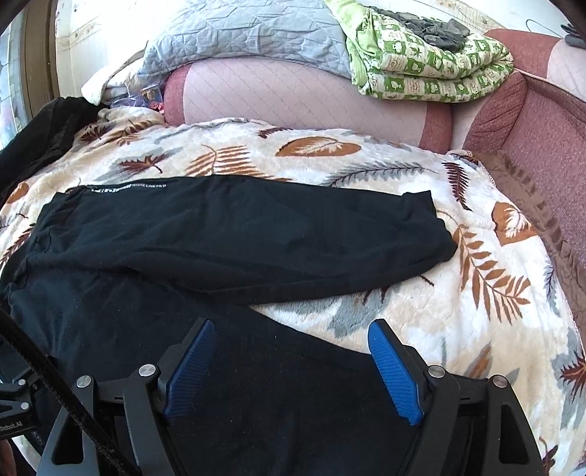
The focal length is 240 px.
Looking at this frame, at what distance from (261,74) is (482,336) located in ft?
2.087

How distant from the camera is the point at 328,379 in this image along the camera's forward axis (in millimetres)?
135

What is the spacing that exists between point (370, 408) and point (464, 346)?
10.1cm

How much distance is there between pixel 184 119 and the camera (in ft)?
1.833

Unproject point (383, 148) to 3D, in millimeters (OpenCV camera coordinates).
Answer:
(185, -186, 452)

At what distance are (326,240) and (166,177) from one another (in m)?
0.253

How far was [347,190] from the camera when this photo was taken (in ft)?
0.960

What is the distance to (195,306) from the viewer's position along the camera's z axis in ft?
0.551

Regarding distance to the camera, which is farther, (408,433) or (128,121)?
(128,121)

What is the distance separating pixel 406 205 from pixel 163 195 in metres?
0.290

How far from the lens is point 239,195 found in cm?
27.2

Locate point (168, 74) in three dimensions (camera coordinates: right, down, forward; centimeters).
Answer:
(-35.9, -48.6, 52.4)

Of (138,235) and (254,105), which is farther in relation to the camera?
(254,105)

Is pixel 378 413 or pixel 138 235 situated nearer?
pixel 378 413

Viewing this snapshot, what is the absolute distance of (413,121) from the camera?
0.494m

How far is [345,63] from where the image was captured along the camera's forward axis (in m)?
0.432

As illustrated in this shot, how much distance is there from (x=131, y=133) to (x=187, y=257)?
540 mm

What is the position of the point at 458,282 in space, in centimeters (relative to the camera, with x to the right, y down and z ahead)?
(16.4, 4.1, 19.6)

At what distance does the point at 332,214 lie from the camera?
0.820ft

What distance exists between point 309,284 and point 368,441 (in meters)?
0.125

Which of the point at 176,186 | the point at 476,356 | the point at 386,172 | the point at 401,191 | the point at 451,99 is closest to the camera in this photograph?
the point at 476,356

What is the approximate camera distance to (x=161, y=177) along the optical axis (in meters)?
0.294

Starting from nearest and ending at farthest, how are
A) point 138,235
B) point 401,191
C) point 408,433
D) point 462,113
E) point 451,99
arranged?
1. point 408,433
2. point 138,235
3. point 401,191
4. point 451,99
5. point 462,113
